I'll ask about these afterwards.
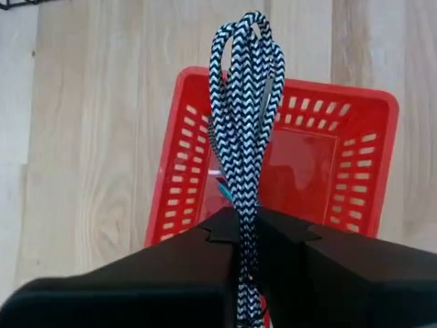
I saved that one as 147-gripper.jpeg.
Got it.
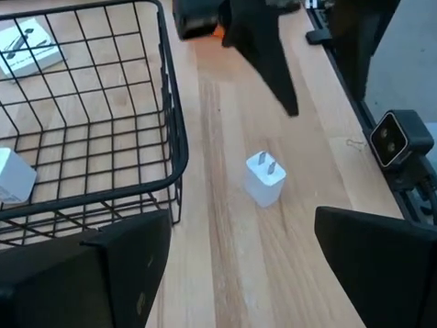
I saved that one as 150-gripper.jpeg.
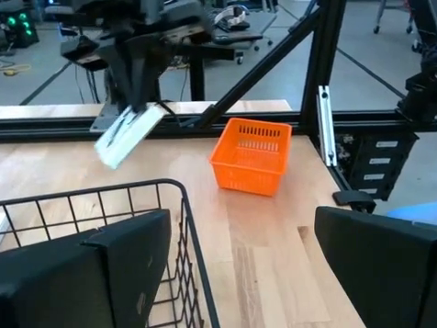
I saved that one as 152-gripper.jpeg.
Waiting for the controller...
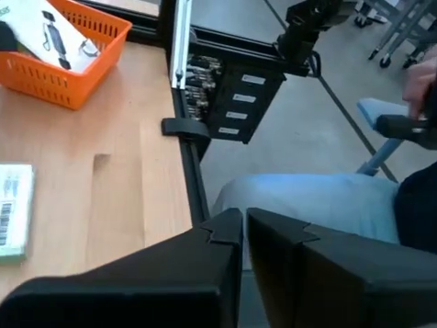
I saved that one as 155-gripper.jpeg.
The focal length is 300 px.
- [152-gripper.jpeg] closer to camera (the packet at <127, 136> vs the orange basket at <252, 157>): The packet.
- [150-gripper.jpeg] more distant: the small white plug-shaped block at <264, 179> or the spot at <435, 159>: The spot at <435, 159>.
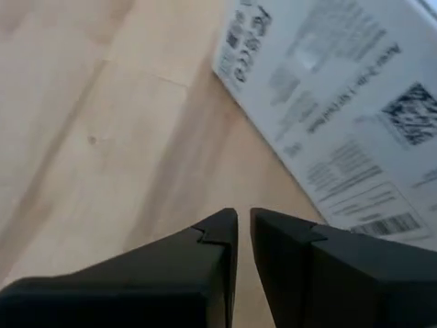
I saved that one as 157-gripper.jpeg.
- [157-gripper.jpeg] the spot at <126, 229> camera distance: 0.120 metres.
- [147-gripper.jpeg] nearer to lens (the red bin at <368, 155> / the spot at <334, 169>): The red bin at <368, 155>.
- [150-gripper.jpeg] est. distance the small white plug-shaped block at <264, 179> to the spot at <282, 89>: 0.084 metres.
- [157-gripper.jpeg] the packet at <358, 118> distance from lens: 0.089 metres.
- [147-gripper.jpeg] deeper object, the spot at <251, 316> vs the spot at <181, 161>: The spot at <181, 161>.
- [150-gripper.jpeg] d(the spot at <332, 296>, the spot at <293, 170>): 0.125 metres.
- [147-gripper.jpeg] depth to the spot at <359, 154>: 0.168 metres.
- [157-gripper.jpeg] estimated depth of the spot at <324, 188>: 0.120 metres.
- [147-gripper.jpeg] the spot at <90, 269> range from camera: 0.218 metres.
